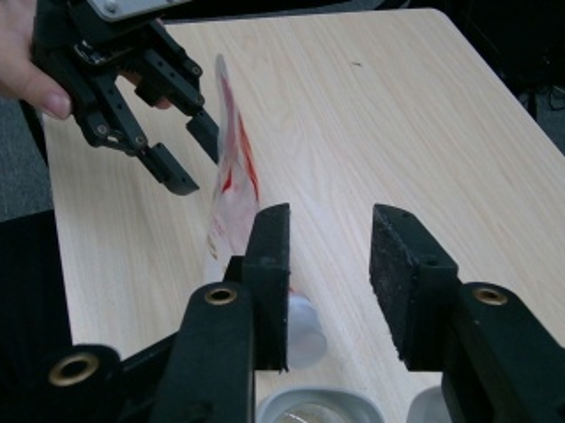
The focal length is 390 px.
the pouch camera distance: 183 mm
